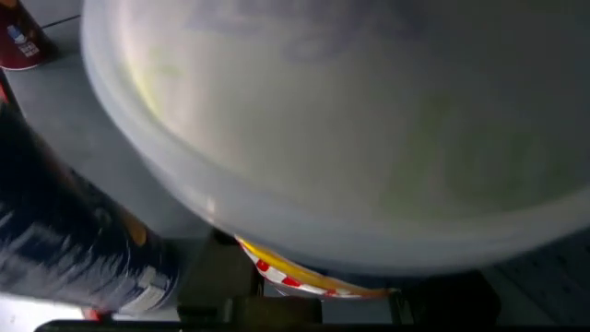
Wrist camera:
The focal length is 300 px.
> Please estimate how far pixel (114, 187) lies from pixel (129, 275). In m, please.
0.16
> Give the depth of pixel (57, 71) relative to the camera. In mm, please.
397
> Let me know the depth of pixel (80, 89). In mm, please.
381
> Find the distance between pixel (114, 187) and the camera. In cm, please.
31
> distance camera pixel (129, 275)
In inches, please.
7
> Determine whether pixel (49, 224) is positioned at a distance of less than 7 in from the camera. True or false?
True
